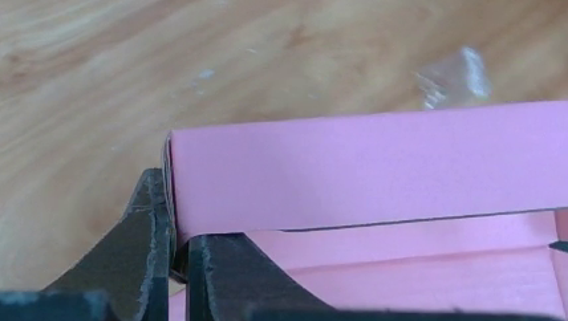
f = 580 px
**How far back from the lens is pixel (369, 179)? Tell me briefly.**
The distance between the lens and pixel (369, 179) is 10.9 centimeters.

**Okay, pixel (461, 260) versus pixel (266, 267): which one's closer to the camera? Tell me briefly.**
Between pixel (461, 260) and pixel (266, 267), the lens is nearest to pixel (266, 267).

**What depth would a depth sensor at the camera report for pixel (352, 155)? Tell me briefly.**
Along the camera's viewing axis, pixel (352, 155) is 11.0 centimeters out.

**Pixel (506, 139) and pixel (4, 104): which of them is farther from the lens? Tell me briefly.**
For pixel (506, 139) versus pixel (4, 104), the deeper object is pixel (4, 104).

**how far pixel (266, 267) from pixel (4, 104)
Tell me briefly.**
The straight-line distance between pixel (266, 267) and pixel (4, 104) is 30.0 centimeters.

